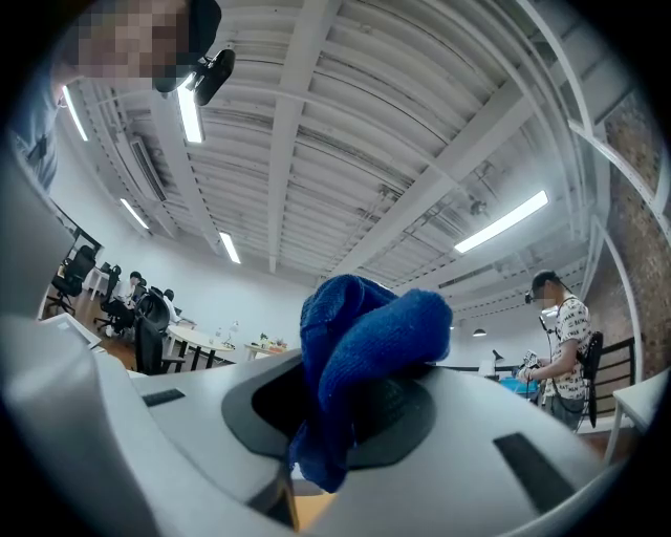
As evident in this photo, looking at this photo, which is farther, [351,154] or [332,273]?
[332,273]

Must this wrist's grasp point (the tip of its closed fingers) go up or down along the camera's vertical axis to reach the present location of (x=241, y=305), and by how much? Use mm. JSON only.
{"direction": "down", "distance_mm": 827}

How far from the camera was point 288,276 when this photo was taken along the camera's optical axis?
12.752ft

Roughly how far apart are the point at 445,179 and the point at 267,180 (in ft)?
6.888

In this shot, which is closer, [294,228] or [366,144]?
[366,144]

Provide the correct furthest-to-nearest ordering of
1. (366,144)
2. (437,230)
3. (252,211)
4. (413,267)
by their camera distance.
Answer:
(413,267)
(252,211)
(437,230)
(366,144)

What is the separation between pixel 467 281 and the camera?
8.205ft

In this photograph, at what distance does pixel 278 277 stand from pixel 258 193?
216.1 cm

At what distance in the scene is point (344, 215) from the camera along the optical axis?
2.220m

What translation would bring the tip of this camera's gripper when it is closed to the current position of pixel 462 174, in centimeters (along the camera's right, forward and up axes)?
(112.6, 94.2, 86.6)

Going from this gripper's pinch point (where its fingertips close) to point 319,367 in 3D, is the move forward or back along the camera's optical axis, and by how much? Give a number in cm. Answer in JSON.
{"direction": "back", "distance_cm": 3.1}

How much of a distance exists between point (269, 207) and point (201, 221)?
1914mm

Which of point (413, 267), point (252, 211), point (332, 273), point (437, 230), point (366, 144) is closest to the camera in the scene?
point (366, 144)

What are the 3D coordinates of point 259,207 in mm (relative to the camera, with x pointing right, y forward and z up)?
(-1240, 2372, 990)

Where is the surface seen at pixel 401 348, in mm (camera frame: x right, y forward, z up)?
(30, 65, -37)

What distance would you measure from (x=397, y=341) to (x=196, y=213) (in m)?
3.647

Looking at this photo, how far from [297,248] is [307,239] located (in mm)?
419

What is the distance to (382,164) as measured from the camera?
4.853 feet

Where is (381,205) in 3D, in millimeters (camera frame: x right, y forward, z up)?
(601, 1950, 815)

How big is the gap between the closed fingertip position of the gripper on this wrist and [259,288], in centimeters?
391.1

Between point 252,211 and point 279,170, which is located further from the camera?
point 252,211

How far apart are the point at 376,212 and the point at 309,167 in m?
1.044

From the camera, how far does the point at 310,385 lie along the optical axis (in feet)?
0.245

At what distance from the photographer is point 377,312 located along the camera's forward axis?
0.262ft

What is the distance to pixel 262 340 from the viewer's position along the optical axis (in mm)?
3044

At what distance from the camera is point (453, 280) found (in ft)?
8.903

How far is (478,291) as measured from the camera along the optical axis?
283.4 cm
